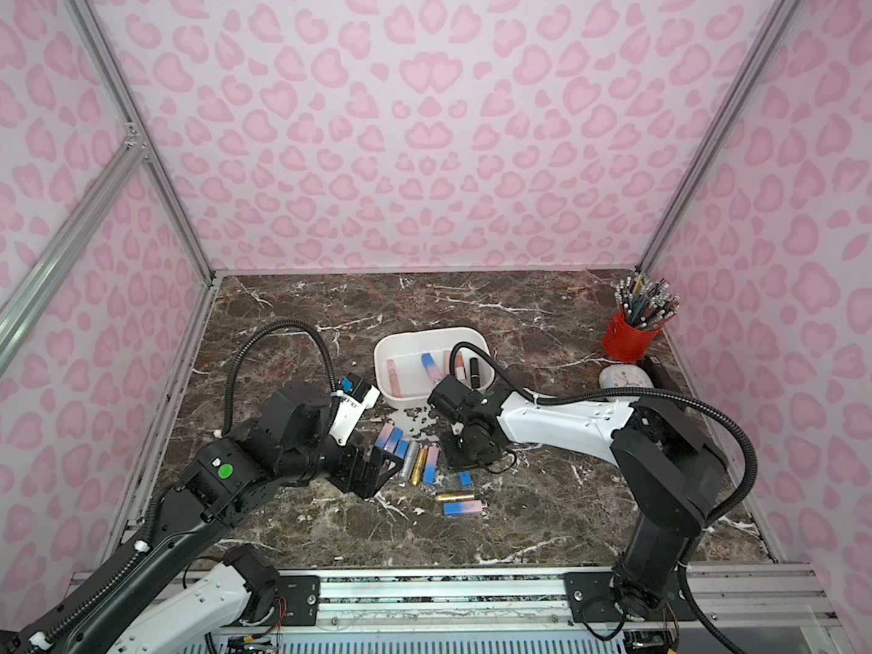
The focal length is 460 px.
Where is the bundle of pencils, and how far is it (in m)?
(650, 302), 0.922 m
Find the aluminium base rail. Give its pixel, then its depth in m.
(741, 599), 0.763 m
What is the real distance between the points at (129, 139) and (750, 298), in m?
1.290
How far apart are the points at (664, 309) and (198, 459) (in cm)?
86.6
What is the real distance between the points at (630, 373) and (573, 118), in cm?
56.0
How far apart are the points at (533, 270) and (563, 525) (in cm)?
65.6
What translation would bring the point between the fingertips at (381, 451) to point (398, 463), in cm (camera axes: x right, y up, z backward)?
2.7, -0.4, 4.4
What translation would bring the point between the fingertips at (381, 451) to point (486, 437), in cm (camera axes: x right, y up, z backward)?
15.4, 3.3, 4.3
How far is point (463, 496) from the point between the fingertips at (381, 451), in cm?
24.2
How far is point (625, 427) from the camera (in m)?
0.503
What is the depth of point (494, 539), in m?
0.814
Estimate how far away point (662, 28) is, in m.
0.833
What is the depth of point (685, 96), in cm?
92.5
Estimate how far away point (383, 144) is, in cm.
100.6
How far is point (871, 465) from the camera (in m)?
0.684
